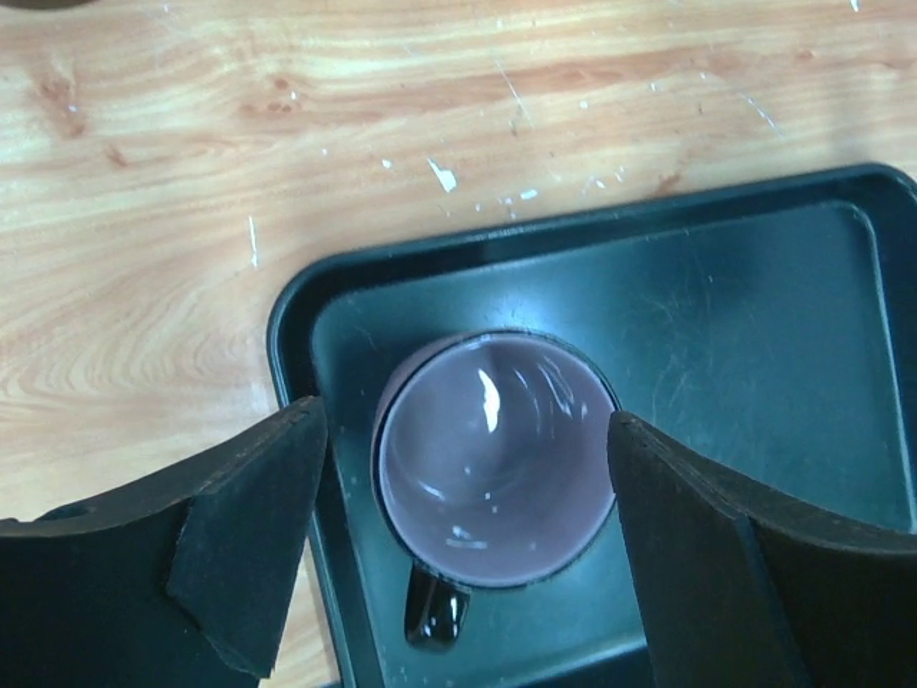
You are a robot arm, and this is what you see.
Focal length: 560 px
Please report the distance between the fingertips and the black rectangular tray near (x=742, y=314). Measure in millimeters.
roughly 212 mm
